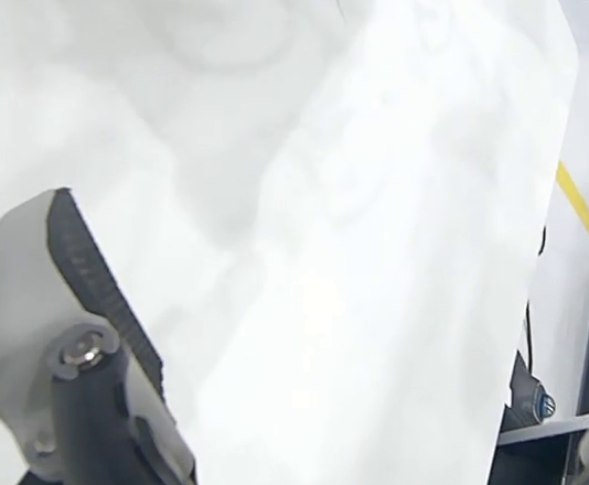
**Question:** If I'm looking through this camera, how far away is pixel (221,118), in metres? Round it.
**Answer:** Approximately 0.25 m.

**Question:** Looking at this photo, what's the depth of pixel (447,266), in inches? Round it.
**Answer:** About 14 in.

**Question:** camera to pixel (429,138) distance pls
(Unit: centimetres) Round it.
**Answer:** It's 36 cm away.

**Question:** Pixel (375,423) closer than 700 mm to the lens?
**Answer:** Yes.

